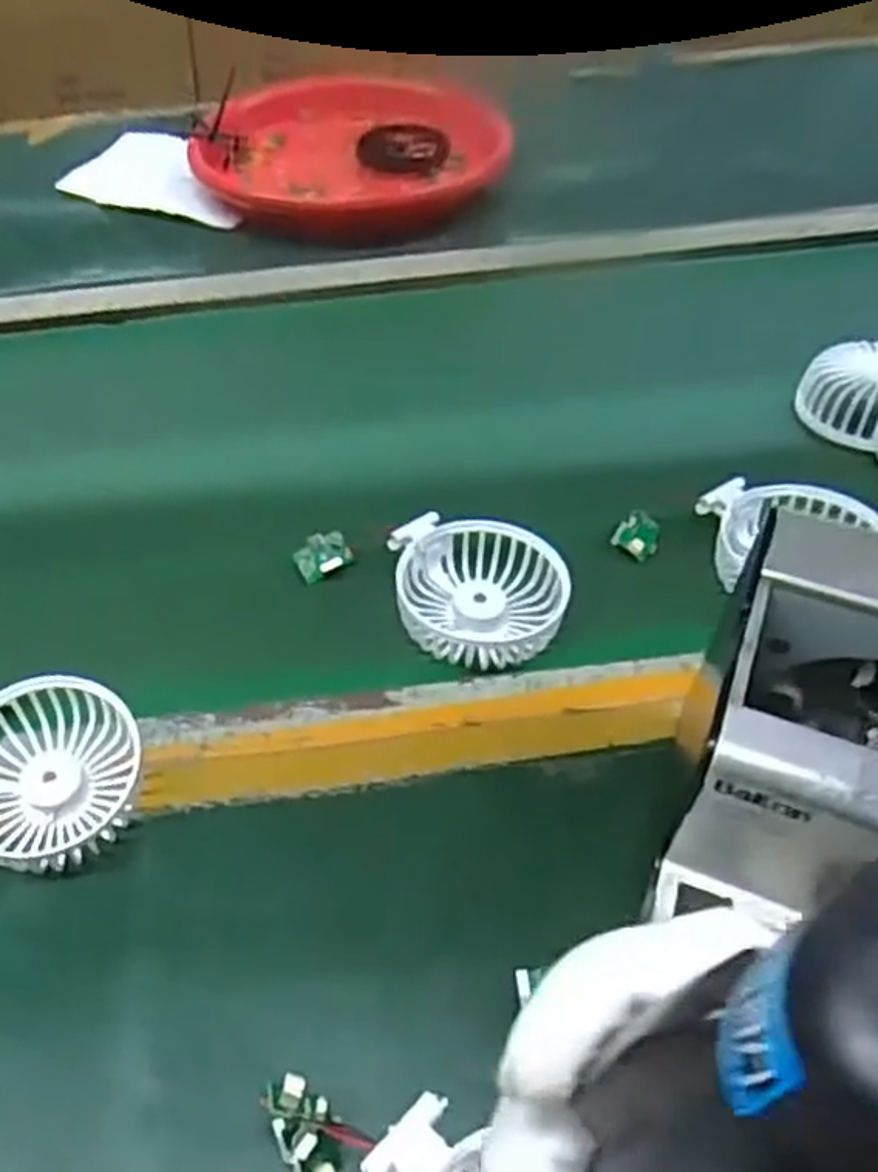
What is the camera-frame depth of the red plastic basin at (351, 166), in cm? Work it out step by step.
Edges: (186, 156), (513, 156)
Actual size parallel to the image plane ≈ 29.8 cm
Size in the image = 513 − 186 = 327 px
Focal length ≈ 990 px
Distance = focal length × actual size ÷ size in the image = 990 × 29.8 ÷ 327 = 90.2 cm
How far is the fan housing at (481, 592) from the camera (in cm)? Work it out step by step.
Edges: (394, 591), (572, 591)
Actual size parallel to the image plane ≈ 9.5 cm
Size in the image = 572 − 394 = 178 px
Distance = focal length × actual size ÷ size in the image = 990 × 9.5 ÷ 178 = 52.8 cm
